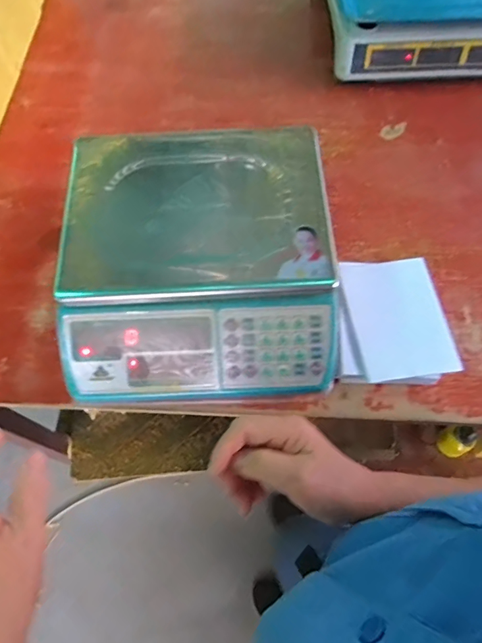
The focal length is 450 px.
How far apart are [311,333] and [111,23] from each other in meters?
0.695

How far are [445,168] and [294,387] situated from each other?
406mm

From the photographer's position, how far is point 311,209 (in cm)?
51.6

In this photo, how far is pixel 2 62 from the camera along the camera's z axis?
0.698 meters

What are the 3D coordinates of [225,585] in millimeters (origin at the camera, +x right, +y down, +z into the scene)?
(-41, 694, 1183)

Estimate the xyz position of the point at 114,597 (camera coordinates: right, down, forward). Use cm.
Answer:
(-32.6, 71.3, 116.3)

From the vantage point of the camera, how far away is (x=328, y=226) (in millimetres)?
493

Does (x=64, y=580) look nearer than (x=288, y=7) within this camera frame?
No

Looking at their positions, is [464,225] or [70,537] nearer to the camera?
[464,225]

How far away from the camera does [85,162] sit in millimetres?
533

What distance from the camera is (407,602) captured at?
0.247m

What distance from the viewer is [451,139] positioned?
678mm

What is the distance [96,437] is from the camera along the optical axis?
101.8 cm

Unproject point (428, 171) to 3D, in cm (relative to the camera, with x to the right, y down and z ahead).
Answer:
(27.2, -21.7, 65.0)

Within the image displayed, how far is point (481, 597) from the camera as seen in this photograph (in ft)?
0.746

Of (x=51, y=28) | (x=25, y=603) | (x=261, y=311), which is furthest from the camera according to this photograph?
(x=51, y=28)

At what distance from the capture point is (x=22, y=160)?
66.5cm

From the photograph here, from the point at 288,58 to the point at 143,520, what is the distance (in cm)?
115.7

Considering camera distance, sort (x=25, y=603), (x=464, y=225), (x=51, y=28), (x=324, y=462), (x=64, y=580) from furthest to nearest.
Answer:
(x=64, y=580)
(x=51, y=28)
(x=464, y=225)
(x=324, y=462)
(x=25, y=603)

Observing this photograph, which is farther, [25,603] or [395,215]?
[395,215]

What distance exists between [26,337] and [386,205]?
50.9 cm

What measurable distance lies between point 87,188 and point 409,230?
1.362 feet

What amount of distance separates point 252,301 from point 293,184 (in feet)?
0.498
